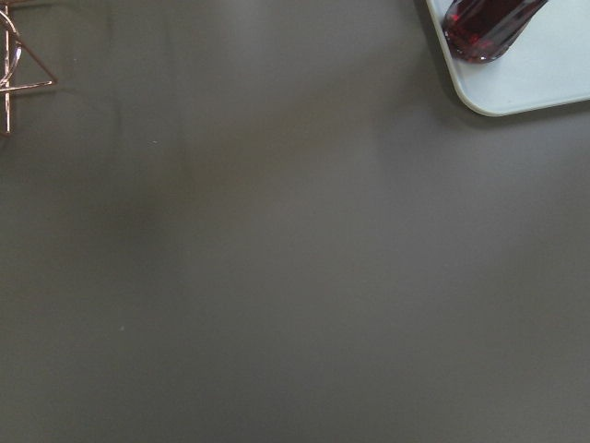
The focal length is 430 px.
- estimated depth of the surface at column 349, row 115: 0.39 metres
- est. distance the surface at column 173, row 241 to the surface at column 558, row 273: 0.32 metres
- the surface at column 224, row 417 depth estimate: 0.33 metres
- estimated depth of the surface at column 310, row 194: 0.37 metres
- the surface at column 230, row 91 depth (from camera): 0.38 metres
- distance camera to the surface at column 558, row 273: 0.36 metres
- Euclidean distance the surface at column 310, row 194 to the surface at column 224, row 417: 0.19 metres
- sensor-to-surface at column 402, row 388 distance: 0.34 metres
